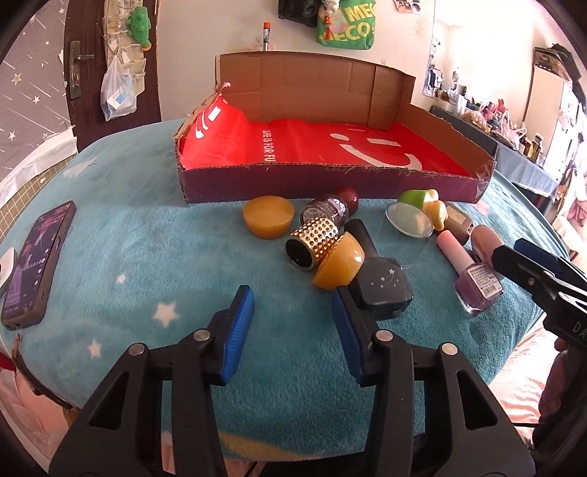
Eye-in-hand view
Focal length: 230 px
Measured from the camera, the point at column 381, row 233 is 17.7 cm away.
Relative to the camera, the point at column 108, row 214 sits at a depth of 17.3 cm.
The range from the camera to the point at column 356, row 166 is 17.1 cm.
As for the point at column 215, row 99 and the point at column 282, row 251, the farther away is the point at column 215, row 99.
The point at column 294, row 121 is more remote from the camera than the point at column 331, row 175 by 19.1 cm.
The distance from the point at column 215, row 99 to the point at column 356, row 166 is 24.1 cm.
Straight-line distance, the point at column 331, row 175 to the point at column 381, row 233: 6.3 cm.
